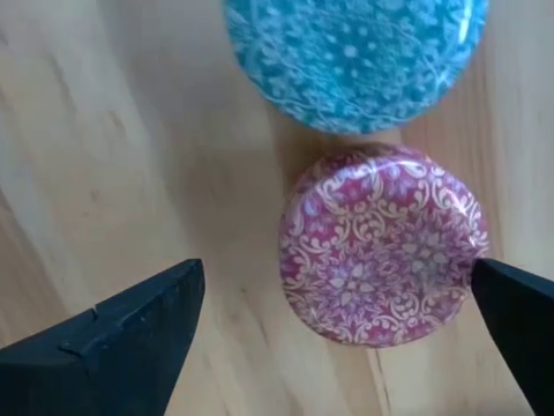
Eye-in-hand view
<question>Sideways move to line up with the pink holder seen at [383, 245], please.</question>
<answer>Looks like 10 millimetres right.</answer>
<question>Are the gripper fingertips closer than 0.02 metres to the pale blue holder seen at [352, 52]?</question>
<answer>no</answer>
